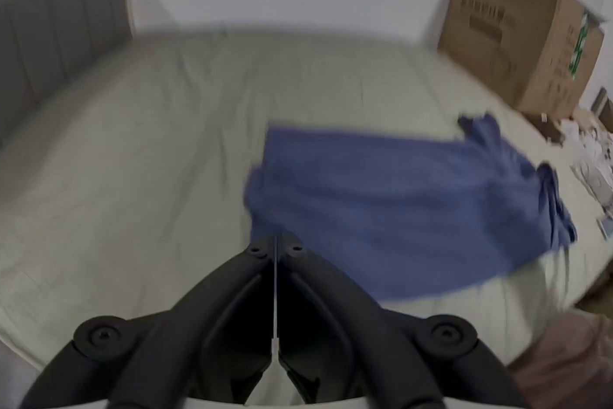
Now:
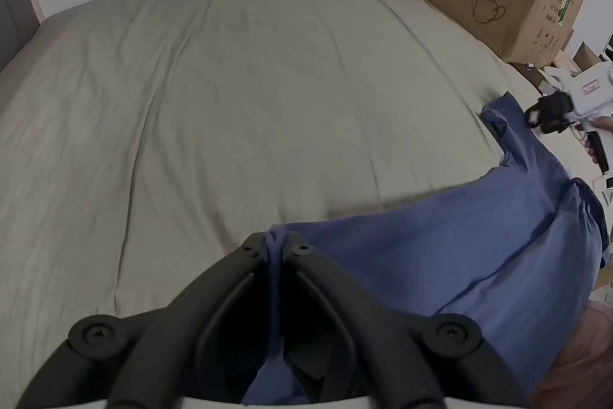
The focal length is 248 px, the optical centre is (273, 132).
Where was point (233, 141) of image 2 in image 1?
[284, 129]
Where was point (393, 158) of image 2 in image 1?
[387, 154]
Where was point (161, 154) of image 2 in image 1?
[238, 128]
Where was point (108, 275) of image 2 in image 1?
[190, 182]
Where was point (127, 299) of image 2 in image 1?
[200, 196]
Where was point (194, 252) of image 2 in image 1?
[251, 177]
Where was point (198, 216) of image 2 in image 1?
[257, 160]
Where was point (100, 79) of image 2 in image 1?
[195, 82]
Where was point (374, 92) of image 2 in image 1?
[383, 117]
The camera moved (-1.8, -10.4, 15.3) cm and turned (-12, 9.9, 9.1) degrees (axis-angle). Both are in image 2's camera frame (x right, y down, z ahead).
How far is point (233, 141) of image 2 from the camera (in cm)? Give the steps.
Same point in image 1: (284, 129)
Lens distortion: small
Without the rotation = (284, 129) rotated by (12, -9.9, -9.1) degrees = (236, 78)
Parallax in y = 78 - 141 = -63 px
Pixels from centre = 78 - 132 = -54 px
Depth = (focal length * move down - pixels from centre * move ahead) / parallax = (248 * (-10.4) - (-54) * 15.3) / (-63) = (-2579.2 - (-826.2)) / (-63) = -1753 / (-63) = 27.8 cm
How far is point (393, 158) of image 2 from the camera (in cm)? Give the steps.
Same point in image 1: (387, 154)
Lens distortion: too large to triangulate
Depth by eye: about 26.6 cm
